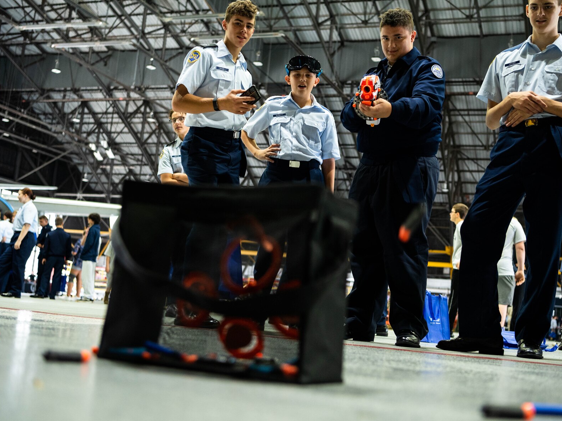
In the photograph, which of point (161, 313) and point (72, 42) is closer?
point (161, 313)

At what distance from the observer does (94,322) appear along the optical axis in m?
2.83

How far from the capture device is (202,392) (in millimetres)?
1030

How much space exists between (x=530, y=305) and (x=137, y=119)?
2434 centimetres

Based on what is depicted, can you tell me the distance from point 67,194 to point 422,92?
29368 mm

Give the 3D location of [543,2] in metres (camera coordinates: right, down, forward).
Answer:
(1.36, -1.08, 2.89)

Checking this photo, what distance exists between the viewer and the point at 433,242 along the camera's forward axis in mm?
28202

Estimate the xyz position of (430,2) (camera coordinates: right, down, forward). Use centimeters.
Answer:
(405, -564, 1527)

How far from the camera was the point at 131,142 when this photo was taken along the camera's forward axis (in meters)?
26.5

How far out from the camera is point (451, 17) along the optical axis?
613 inches

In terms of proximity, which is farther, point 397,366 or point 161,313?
point 397,366

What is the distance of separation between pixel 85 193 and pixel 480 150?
70.1 ft

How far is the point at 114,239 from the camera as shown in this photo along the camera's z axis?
1.29 m

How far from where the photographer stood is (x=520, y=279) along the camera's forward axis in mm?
6475

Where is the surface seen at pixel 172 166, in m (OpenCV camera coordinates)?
(-1.04, -0.42, 5.52)

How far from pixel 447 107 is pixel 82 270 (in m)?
12.2

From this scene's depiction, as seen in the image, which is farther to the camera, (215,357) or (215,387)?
(215,357)

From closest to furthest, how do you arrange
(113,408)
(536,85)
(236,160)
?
(113,408)
(536,85)
(236,160)

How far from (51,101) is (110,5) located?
7168 millimetres

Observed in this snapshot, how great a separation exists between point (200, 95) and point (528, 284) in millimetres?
2179

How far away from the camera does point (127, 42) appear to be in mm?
16449

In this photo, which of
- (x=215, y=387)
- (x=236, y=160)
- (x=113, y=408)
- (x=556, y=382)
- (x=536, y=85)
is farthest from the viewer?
(x=236, y=160)

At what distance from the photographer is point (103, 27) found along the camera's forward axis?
1646 cm
